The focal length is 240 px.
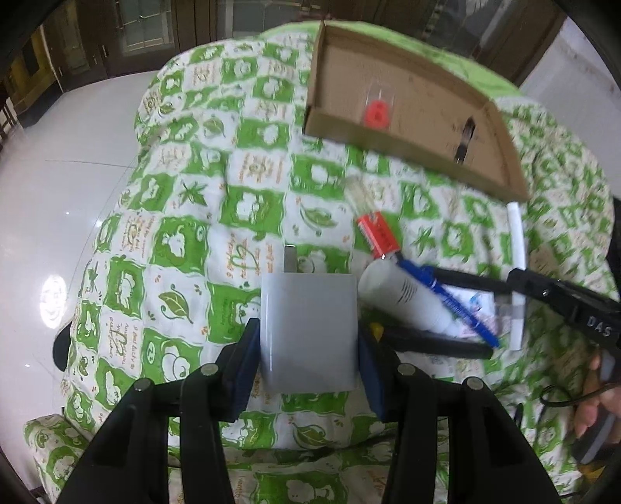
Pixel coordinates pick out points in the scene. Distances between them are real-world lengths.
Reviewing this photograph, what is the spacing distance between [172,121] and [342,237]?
7.92 inches

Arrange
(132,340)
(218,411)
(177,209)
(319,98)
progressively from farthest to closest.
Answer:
(319,98)
(177,209)
(132,340)
(218,411)

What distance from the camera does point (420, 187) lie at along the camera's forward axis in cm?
19.9

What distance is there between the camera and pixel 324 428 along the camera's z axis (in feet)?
0.409

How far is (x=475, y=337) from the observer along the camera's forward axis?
16.6cm

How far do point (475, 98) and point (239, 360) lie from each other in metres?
0.464

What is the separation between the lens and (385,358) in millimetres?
84

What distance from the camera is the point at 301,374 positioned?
9.6cm

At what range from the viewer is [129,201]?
156 millimetres

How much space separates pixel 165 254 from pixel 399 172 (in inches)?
7.97

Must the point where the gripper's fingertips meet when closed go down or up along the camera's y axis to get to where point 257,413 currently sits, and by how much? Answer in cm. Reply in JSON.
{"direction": "down", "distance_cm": 5.5}

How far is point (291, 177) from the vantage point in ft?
0.560

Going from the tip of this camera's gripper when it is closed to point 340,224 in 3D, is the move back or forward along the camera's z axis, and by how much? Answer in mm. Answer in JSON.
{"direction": "forward", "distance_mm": 37}

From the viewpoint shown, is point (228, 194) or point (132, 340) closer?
point (132, 340)

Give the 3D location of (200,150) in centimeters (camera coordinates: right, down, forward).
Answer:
(-9.0, -9.2, 16.7)

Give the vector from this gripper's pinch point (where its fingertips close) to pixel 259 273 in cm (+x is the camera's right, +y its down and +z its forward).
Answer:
(-3.0, -2.7, 1.3)

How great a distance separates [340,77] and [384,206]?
17.6 centimetres

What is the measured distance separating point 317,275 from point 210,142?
151mm

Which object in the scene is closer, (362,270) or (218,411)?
(218,411)

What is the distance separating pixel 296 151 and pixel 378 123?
0.091 meters

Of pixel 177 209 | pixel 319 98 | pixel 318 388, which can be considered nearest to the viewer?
pixel 318 388

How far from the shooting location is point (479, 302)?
0.562 feet

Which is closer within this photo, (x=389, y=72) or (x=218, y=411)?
(x=218, y=411)

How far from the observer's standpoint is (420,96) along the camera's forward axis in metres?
0.236

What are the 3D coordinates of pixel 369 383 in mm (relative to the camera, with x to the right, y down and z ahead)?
(24, 47, 82)

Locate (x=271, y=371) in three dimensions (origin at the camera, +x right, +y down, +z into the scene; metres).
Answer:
(-0.016, 0.048, 0.096)

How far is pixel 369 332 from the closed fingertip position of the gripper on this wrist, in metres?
0.040
